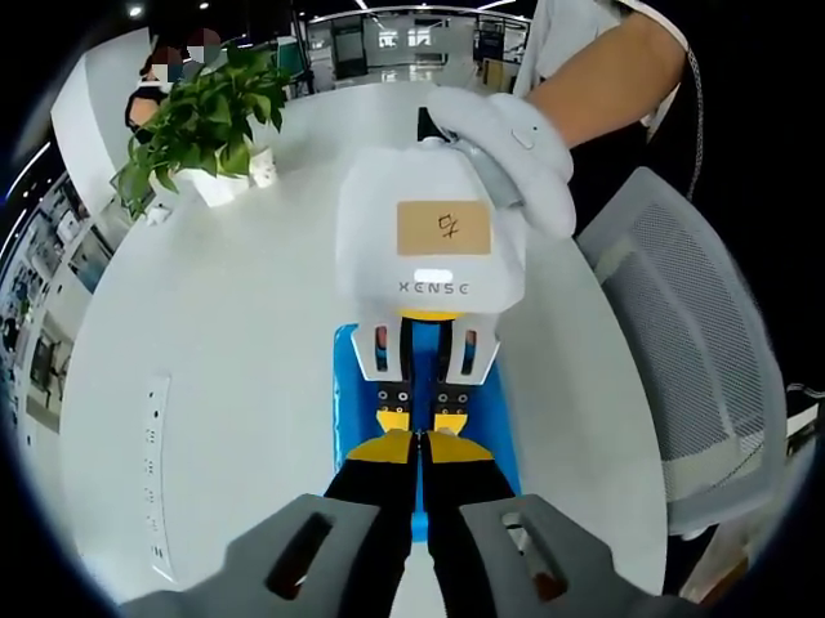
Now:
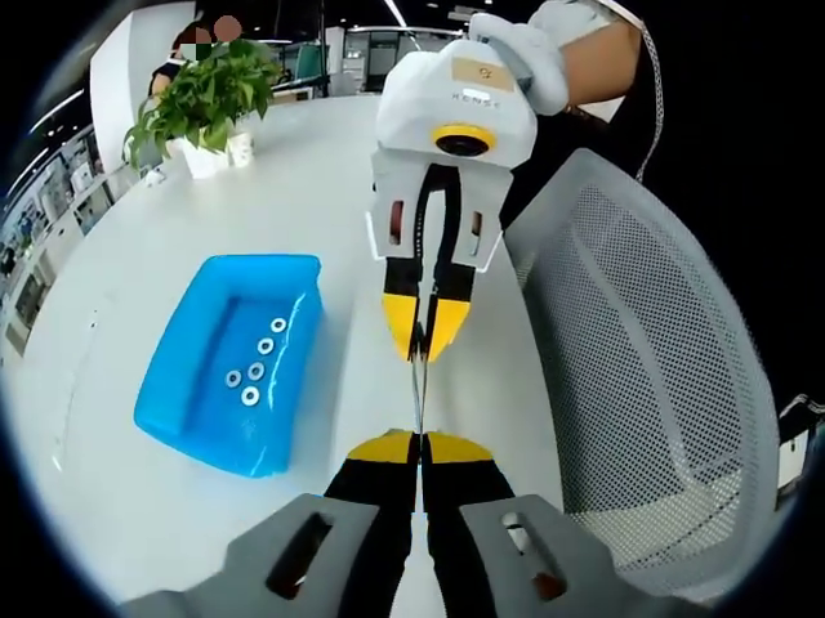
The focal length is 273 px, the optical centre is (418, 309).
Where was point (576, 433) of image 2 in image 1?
[655, 405]
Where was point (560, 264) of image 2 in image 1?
[628, 271]
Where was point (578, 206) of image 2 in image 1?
[640, 221]
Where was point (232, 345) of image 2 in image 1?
hidden
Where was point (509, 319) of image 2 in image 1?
[605, 328]
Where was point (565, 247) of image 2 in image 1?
[631, 256]
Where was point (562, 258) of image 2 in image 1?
[630, 265]
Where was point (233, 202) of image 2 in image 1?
[287, 234]
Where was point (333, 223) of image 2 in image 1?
hidden
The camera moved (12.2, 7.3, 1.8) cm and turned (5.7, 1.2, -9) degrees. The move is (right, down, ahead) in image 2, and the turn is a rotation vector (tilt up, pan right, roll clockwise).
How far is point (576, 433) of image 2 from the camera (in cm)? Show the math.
In image 1: (655, 405)
Lens distortion: too large to triangulate
Estimated depth: about 19.4 cm
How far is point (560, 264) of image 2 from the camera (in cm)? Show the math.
In image 1: (628, 271)
Lens distortion: too large to triangulate
Estimated depth: about 27.8 cm
